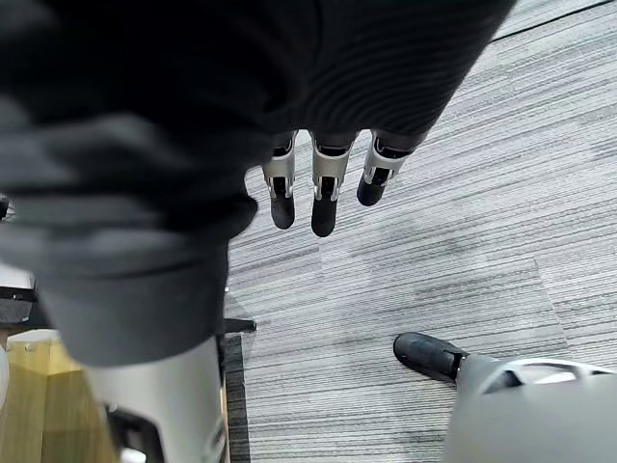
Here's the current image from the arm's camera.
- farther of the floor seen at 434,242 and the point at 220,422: floor seen at 434,242
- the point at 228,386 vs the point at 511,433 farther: point at 228,386
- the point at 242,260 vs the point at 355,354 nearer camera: point at 355,354
